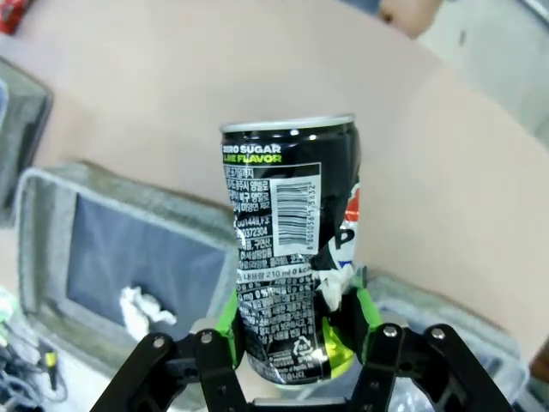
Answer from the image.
Prompt: Give the depth of the dark can relative to the camera. I need it in centimeters.
Response: Roughly 10.0 cm

Prompt: Estimate the dark can's real width, not how big it looks in the image. I need it in centimeters.
Response: Roughly 4.4 cm

